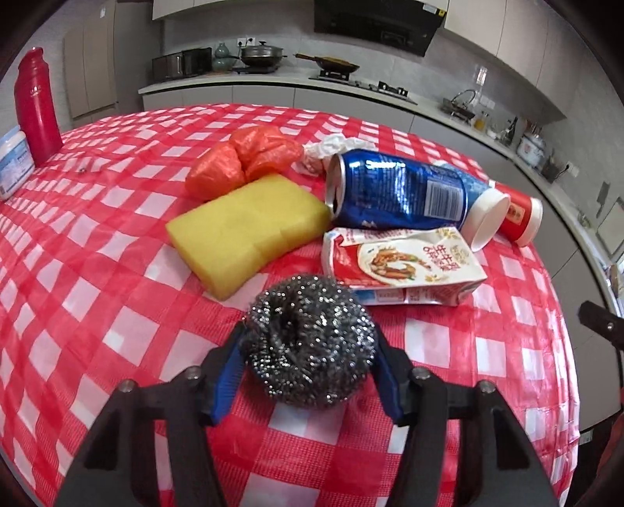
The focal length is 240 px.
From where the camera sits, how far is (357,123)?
0.392 m

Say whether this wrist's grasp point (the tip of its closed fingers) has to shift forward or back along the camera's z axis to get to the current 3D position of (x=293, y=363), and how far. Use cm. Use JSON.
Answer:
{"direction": "back", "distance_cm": 4.2}

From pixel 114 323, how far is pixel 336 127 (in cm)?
40.3

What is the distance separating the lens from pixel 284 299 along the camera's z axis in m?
0.100

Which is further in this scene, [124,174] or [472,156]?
[472,156]

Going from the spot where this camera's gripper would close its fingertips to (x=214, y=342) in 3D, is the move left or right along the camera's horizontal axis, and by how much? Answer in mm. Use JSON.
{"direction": "left", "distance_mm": 47}

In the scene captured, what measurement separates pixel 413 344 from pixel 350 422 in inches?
2.37

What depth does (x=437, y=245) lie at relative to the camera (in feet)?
0.480

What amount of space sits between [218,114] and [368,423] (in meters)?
0.483

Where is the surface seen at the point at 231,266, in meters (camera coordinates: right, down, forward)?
(-0.039, 0.000, 0.123)

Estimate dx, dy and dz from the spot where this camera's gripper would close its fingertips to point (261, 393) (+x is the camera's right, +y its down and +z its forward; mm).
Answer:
(-21, 27, -27)

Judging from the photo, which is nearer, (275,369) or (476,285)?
(275,369)

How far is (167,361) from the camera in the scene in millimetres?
104

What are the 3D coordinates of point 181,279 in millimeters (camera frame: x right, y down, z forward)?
(-78, 8, 138)

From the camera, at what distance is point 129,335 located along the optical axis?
0.352ft

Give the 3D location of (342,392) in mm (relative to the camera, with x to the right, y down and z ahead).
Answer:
(15, 51, 86)

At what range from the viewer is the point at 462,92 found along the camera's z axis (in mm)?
1267

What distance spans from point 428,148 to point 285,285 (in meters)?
0.429

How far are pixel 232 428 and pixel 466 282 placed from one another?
15.3 cm

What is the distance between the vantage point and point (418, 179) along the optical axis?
14.5 centimetres

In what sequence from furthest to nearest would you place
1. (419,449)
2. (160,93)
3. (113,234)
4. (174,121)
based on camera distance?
(160,93) > (174,121) > (113,234) > (419,449)

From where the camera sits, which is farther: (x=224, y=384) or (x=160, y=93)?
(x=160, y=93)

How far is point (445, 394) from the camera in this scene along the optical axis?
6.2cm

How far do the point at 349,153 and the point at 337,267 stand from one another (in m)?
0.086

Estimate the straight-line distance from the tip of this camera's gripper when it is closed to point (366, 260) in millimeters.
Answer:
52

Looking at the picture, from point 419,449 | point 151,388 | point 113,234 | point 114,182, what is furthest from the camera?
point 114,182

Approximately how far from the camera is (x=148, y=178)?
20.7 cm
